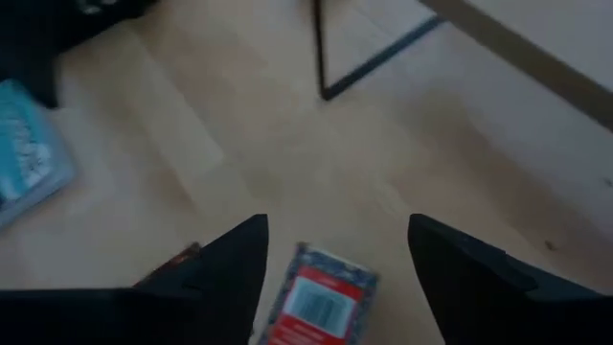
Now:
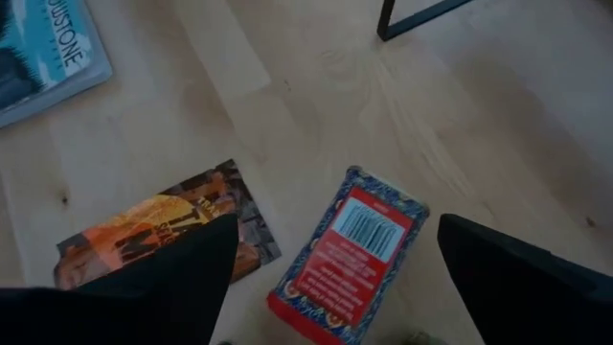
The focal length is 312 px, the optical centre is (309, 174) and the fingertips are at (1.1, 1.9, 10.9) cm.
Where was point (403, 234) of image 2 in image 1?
[354, 305]
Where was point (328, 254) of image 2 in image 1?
[283, 339]
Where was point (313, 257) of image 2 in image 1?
[270, 344]
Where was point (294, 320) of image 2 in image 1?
out of view
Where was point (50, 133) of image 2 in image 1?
[17, 243]
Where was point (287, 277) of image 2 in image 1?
out of view
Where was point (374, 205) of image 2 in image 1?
[321, 281]
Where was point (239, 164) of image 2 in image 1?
[204, 245]
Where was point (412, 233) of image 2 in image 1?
[364, 301]
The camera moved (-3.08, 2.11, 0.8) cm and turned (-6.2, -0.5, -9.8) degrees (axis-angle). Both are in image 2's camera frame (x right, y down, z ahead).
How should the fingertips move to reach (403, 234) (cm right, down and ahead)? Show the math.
Same point in image 1: (354, 305)
Lens distortion: small
Corrected for the turn = (354, 305) rotated by (6.2, 0.5, 9.8) degrees = (336, 273)
Parallax in x = 336 - 403 = -67 px
Pixels from centre = 336 - 309 = 27 px
Depth = (focal length × move right - pixels from centre × move ahead) / parallax = (312 × (-3.08) - 27 × 0.8) / (-67) = (-960.96 - 21.6) / (-67) = -982.56 / (-67) = 14.7 cm
Right of the camera = (x - centre x) × depth / focal length = (403 - 309) × 14.7 / 312 = 4.4 cm
Down from the camera = (y - centre y) × depth / focal length = (234 - 174) × 14.7 / 312 = 2.8 cm
Offset = (right, down, depth) - fingertips = (4.4, 2.8, 14.7) - (1.1, 1.9, 10.9) = (3.3, 0.9, 3.8) cm
Between the fingers? no
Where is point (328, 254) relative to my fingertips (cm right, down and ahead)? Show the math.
Same point in image 1: (283, 339)
Lens distortion: small
Corrected for the turn = (283, 339) rotated by (6.2, 0.5, 9.8) degrees = (263, 292)
Parallax in x = 263 - 328 = -65 px
Pixels from centre = 263 - 309 = -46 px
Depth = (focal length × move right - pixels from centre × move ahead) / parallax = (312 × (-3.08) - (-46) × 0.8) / (-65) = (-960.96 - (-36.8)) / (-65) = -924.16 / (-65) = 14.2 cm
Right of the camera = (x - centre x) × depth / focal length = (328 - 309) × 14.2 / 312 = 0.9 cm
Down from the camera = (y - centre y) × depth / focal length = (254 - 174) × 14.2 / 312 = 3.6 cm
Offset = (right, down, depth) - fingertips = (0.9, 3.6, 14.2) - (1.1, 1.9, 10.9) = (-0.2, 1.7, 3.3) cm
Between the fingers? no
